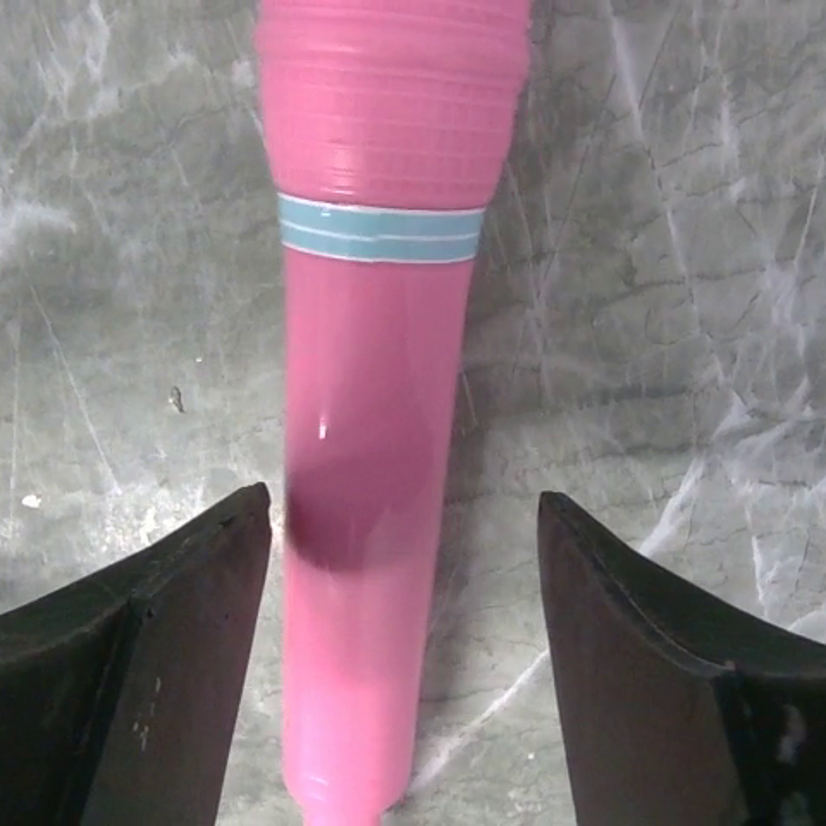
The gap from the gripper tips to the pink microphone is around 0.079 m.
